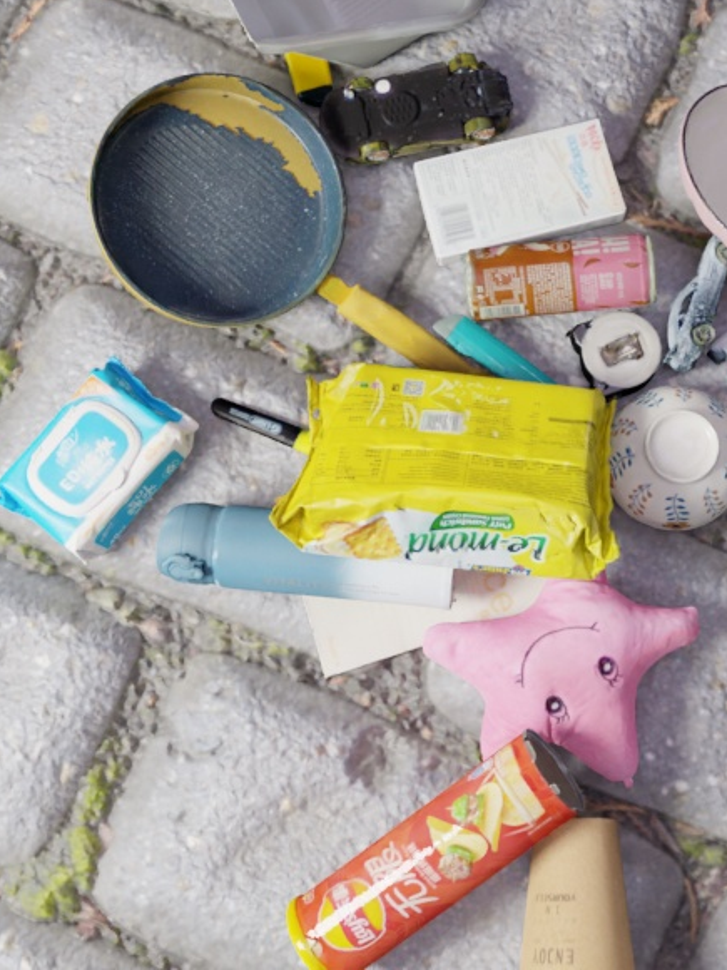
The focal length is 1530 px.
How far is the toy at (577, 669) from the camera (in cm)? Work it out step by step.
Edges: (424, 638), (696, 638)
Physical size across the line of sight ≈ 20.0 cm
Size in the image = 696 - 424 = 272 px
Depth = focal length · physical size / size in the image = 1530 · 20.0 / 272 = 112.5 cm
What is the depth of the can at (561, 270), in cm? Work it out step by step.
Edges: (467, 284), (654, 267)
Physical size across the line of sight ≈ 14.7 cm
Size in the image = √((654 - 467)² + (284 - 267)²) = 188 px
Depth = focal length · physical size / size in the image = 1530 · 14.7 / 188 = 119.6 cm
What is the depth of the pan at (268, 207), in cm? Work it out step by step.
Edges: (108, 125), (484, 374)
Physical size across the line of sight ≈ 34.9 cm
Size in the image = √((484 - 108)² + (374 - 125)²) = 451 px
Depth = focal length · physical size / size in the image = 1530 · 34.9 / 451 = 118.4 cm
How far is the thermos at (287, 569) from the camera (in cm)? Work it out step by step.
Edges: (156, 538), (453, 571)
Physical size across the line of sight ≈ 22.1 cm
Size in the image = √((453 - 156)² + (571 - 538)²) = 299 px
Depth = focal length · physical size / size in the image = 1530 · 22.1 / 299 = 113.1 cm
